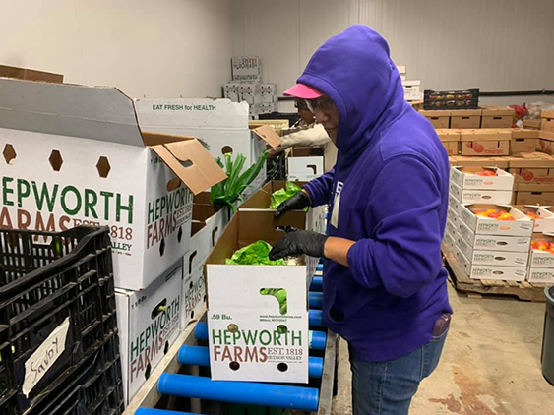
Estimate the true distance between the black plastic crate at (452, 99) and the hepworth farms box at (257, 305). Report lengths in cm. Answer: 399.8cm.
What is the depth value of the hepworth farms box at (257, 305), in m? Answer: 1.490m.
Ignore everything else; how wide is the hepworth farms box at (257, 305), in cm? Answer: 26.1cm.
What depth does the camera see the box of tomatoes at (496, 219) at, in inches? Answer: 125.8in.
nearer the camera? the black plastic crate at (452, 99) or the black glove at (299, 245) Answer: The black glove.
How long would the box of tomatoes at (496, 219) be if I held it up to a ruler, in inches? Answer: 16.2in.
